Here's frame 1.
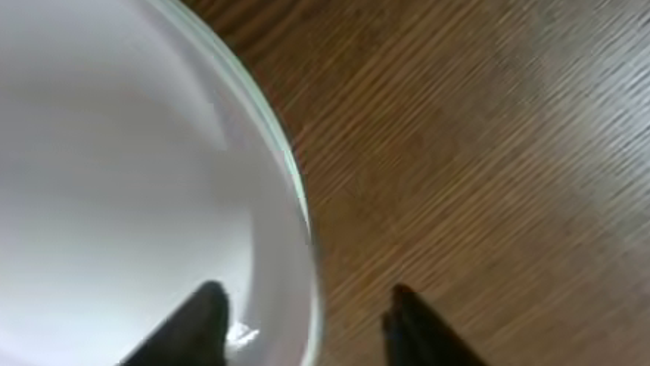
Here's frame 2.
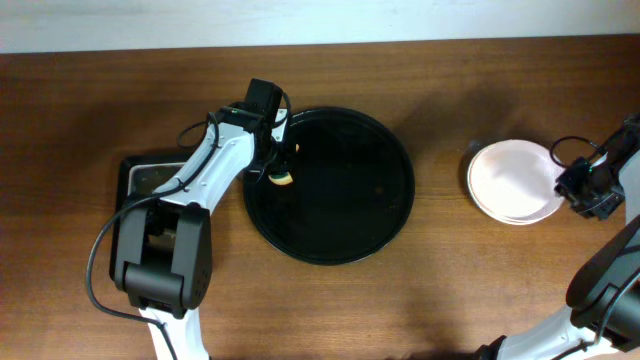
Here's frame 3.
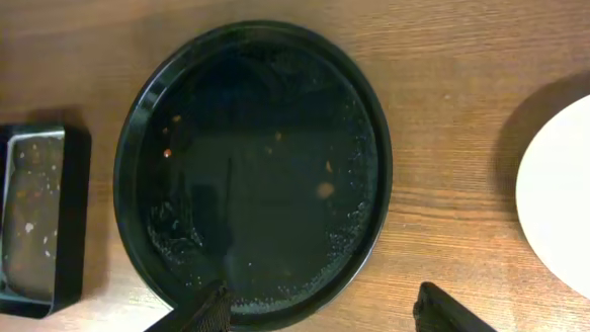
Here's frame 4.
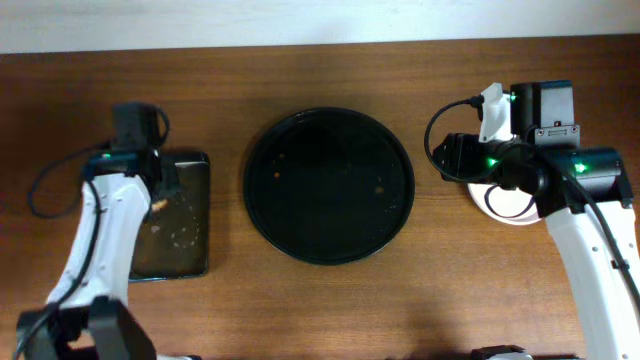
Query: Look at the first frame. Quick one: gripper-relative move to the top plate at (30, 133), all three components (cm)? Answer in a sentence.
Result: In the tool frame, the top plate at (30, 133) is offset from the fingertips by 9.3 cm to the left, 0.3 cm up and 7.4 cm forward.
